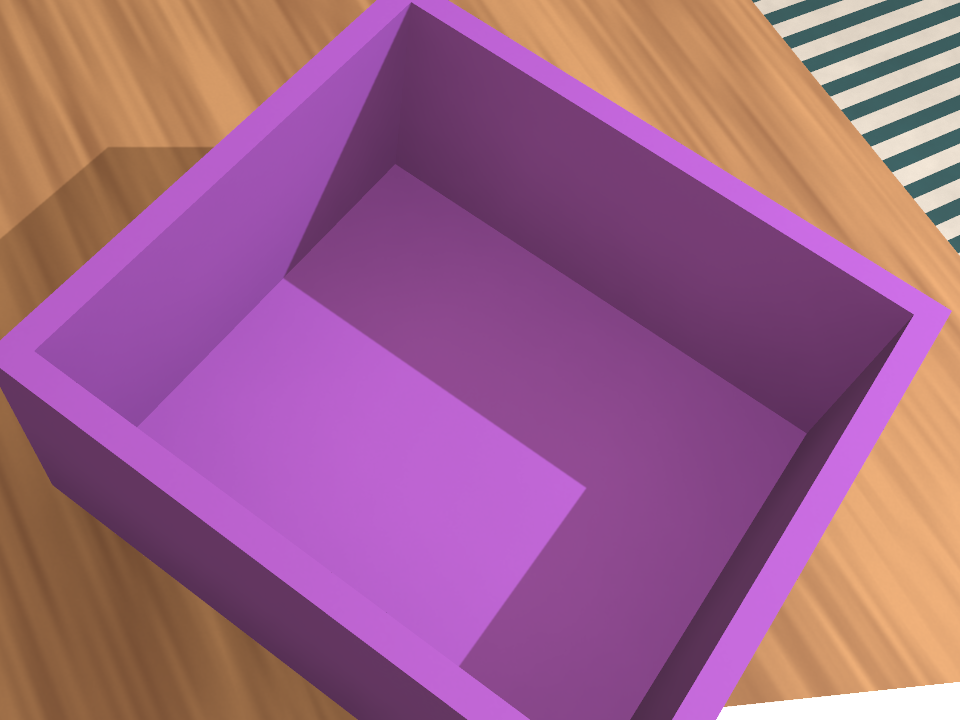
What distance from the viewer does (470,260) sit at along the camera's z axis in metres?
0.286

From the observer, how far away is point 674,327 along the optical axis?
0.276m

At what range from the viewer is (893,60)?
4.116 feet

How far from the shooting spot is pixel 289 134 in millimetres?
234

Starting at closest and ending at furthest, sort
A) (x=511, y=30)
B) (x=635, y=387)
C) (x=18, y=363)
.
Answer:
1. (x=18, y=363)
2. (x=635, y=387)
3. (x=511, y=30)

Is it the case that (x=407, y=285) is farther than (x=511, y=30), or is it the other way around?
(x=511, y=30)

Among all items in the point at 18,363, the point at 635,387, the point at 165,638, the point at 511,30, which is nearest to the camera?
the point at 18,363

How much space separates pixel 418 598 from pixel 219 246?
0.084 m

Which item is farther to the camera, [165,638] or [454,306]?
[454,306]

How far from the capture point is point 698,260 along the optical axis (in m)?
0.252

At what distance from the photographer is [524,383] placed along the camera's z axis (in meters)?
0.271

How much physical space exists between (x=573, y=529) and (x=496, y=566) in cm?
1.9

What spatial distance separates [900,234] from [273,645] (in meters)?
0.195

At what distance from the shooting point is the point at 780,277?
241 millimetres

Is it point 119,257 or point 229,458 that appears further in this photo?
point 229,458

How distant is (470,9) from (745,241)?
13.1cm

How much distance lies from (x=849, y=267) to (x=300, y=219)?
0.394 ft

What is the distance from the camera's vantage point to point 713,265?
25.1 centimetres

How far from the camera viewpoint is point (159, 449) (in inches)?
7.60

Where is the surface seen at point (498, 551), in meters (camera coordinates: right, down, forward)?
(0.004, 0.042, 0.251)

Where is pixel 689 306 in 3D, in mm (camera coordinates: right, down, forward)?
(48, -12, 266)

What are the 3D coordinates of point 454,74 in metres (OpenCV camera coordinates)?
(-0.006, -0.063, 0.256)

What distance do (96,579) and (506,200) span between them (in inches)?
4.97
